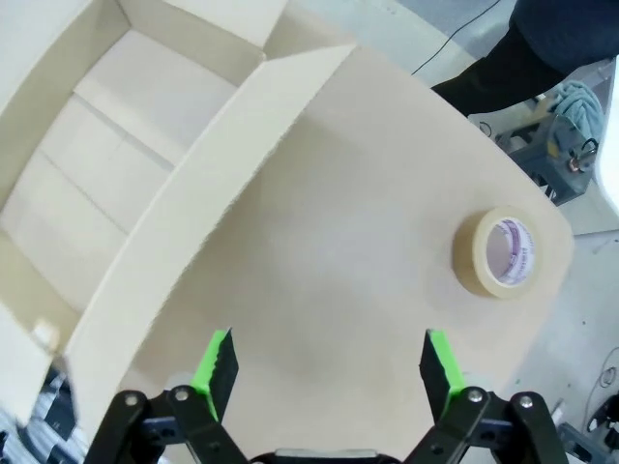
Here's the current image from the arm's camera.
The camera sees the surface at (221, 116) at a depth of 0.28 m.
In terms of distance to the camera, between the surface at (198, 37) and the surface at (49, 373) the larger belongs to the surface at (49, 373).
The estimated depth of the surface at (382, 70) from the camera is 0.40 m.
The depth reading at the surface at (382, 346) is 0.38 m.
